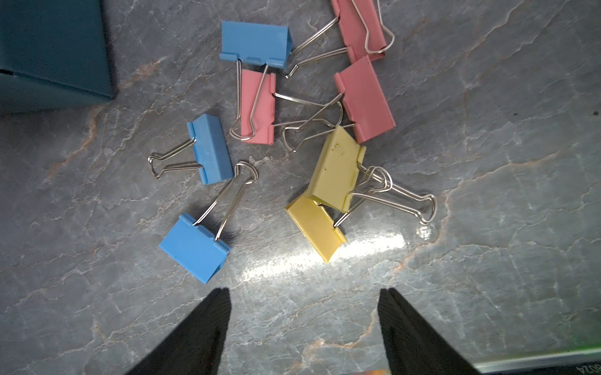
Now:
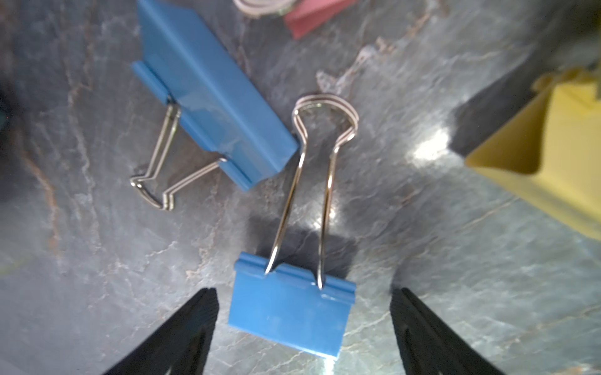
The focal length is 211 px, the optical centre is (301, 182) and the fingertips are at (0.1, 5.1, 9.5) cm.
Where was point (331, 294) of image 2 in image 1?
[218, 246]
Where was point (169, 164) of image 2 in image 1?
[174, 159]
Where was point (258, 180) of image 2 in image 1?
[210, 183]
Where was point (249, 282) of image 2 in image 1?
[182, 227]
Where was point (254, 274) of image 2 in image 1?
[187, 222]
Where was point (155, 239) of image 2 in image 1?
[135, 191]
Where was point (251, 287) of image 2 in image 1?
[182, 229]
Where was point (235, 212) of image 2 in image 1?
[191, 194]
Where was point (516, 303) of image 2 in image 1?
[298, 288]
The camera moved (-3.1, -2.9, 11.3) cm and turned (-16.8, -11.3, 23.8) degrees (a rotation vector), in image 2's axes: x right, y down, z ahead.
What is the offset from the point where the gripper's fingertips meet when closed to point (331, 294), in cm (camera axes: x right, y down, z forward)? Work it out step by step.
Same point in image 1: (218, 246)
Lens distortion: small
With the camera's turn undone = (218, 246) rotated by (16.8, 11.3, -23.8) degrees = (283, 199)
Disparity in y = 199 - 294 = -95 px
Pixels from centre = 199 - 182 = 17 px
Depth = (focal length × move down - pixels from centre × move ahead) / disparity = (211 × (-2.9) - 17 × 11.3) / (-95) = (-611.9 - 192.1) / (-95) = -804 / (-95) = 8.5 cm
Right of the camera ≈ 1.2 cm
Down from the camera ≈ 4.2 cm
From the fingertips = (right, down, depth) - fingertips = (1.2, 4.2, 8.5) - (0.1, 5.1, 9.5) = (1.1, -0.9, -1.0) cm
Would the fingertips close on that exact spot? maybe
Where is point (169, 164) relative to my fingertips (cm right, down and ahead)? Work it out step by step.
Same point in image 1: (174, 159)
Lens distortion: small
With the camera's turn undone = (174, 159) rotated by (16.8, 11.3, -23.8) degrees = (210, 144)
Disparity in x = 210 - 169 = 41 px
Pixels from centre = 210 - 301 = -91 px
Depth = (focal length × move right - pixels from centre × move ahead) / disparity = (211 × (-3.1) - (-91) × 11.3) / 41 = (-654.1 - (-1028.3)) / 41 = 374.2 / 41 = 9.1 cm
Right of the camera = (x - centre x) × depth / focal length = (169 - 301) × 9.1 / 211 = -5.7 cm
Down from the camera = (y - centre y) × depth / focal length = (164 - 182) × 9.1 / 211 = -0.8 cm
From the fingertips = (right, down, depth) - fingertips = (-5.7, -0.8, 9.1) - (0.1, 5.1, 9.5) = (-5.8, -5.9, -0.4) cm
Would the fingertips close on that exact spot? no
